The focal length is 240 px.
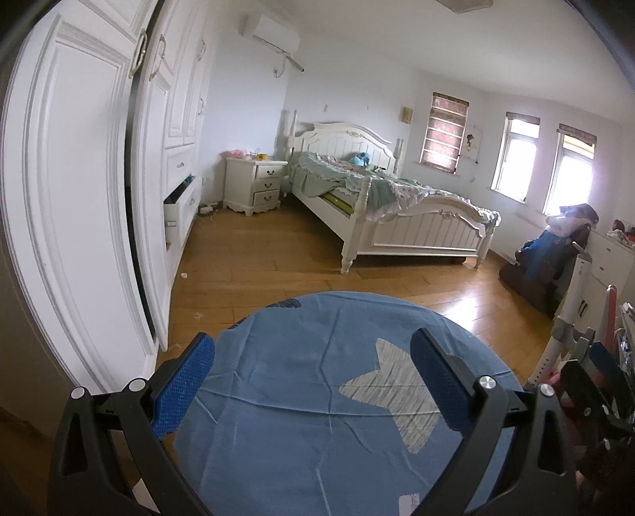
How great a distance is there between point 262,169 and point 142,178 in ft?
6.801

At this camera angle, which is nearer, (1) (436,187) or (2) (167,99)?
(2) (167,99)

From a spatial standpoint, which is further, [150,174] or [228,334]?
[150,174]

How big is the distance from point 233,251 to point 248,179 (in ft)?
3.319

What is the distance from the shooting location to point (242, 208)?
2586 millimetres

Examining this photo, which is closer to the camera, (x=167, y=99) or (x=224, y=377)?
(x=224, y=377)

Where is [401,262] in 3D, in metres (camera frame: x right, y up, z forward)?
(0.817, 0.025, 2.178)

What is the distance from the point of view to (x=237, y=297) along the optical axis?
1354mm

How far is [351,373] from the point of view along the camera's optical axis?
33.3 centimetres

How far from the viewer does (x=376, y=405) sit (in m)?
0.288

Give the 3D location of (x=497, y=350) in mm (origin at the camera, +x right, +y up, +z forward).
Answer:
(1237, -574, 1230)

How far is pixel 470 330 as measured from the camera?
139.4 centimetres

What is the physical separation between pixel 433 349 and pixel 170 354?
1.093 metres

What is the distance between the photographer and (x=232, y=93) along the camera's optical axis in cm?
214.3

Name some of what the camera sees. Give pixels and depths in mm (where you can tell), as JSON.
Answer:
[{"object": "white wardrobe", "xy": [79, 179]}, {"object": "blue cloth", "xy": [302, 397], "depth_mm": 282}, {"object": "white stand", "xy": [574, 291]}, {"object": "open drawer", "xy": [179, 206], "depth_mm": 986}, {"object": "white bed", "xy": [397, 206], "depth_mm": 1591}, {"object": "small white scrap", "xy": [183, 275], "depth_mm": 1431}]

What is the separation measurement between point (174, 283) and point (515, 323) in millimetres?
2647

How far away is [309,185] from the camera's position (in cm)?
250.0

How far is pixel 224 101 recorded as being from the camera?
2.119m
